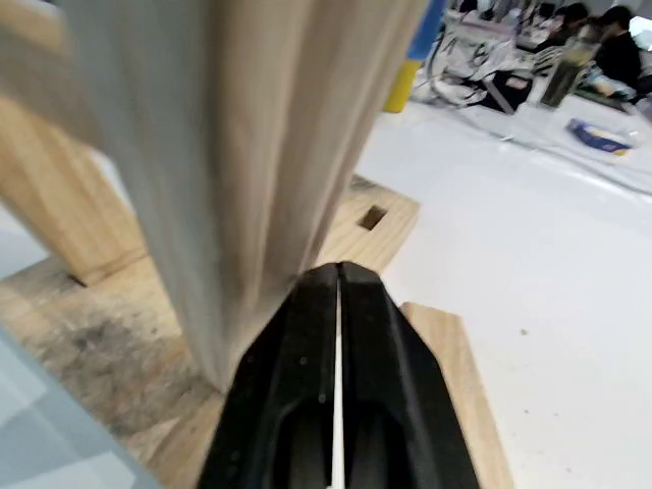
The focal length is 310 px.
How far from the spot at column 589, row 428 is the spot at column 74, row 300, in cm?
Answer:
about 28.0 cm
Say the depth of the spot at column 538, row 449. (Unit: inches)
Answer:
about 6.2 in
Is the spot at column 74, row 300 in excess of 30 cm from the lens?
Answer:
no
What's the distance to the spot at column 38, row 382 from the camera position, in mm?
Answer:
about 137 mm
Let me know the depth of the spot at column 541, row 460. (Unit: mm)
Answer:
about 153 mm
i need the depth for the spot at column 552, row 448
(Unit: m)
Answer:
about 0.158 m
